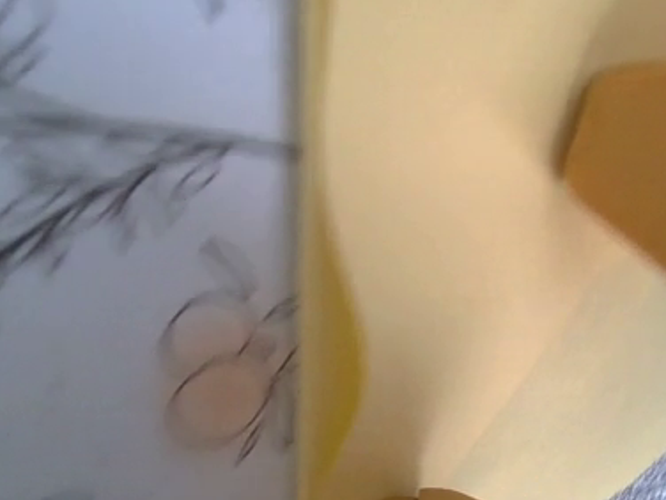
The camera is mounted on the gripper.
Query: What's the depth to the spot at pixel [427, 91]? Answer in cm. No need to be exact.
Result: About 7 cm from the camera.
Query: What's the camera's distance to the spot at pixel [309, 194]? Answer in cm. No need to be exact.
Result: 7 cm or so.
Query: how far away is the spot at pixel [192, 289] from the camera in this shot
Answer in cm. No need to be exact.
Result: Maybe 6 cm.
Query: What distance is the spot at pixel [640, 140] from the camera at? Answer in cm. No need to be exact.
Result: 8 cm.
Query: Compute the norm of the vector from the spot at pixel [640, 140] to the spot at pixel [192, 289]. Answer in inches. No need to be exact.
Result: About 2 in, straight-line.
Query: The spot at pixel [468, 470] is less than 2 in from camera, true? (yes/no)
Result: no
